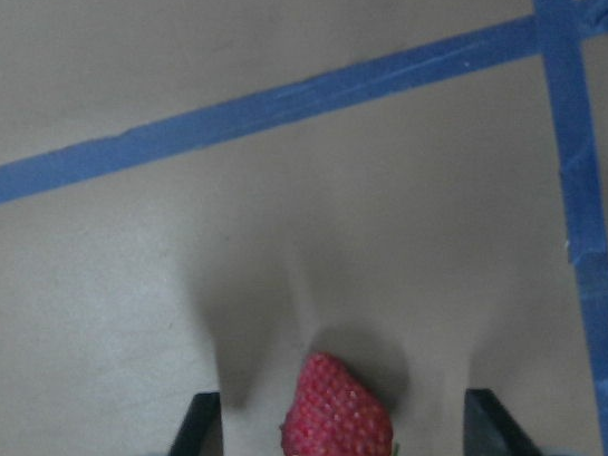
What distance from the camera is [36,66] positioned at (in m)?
0.137

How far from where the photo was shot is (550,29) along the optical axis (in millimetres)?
134

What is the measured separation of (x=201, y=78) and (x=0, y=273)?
0.081m

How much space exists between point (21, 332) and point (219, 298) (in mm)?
60

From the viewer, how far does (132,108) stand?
5.49 inches

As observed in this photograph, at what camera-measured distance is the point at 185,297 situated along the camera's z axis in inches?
5.91

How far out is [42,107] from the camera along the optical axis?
140 millimetres

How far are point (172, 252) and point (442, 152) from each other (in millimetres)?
80

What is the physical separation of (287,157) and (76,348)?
0.084m

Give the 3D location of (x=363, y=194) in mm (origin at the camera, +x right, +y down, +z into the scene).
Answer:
(16, -9, 144)

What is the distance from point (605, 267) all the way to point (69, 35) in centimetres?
16.0

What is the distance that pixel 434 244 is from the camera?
146 mm

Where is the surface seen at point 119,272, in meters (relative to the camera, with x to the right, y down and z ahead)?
(-0.053, 0.013, 0.149)

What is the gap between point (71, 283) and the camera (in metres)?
0.150

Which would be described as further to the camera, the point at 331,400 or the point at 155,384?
the point at 155,384

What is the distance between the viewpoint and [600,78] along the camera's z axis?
13.7cm

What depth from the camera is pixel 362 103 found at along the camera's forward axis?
139 mm

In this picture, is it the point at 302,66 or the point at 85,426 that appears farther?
the point at 85,426

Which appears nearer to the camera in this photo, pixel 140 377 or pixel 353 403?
pixel 353 403

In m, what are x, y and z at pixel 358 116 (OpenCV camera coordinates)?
(0.015, -0.030, 0.139)
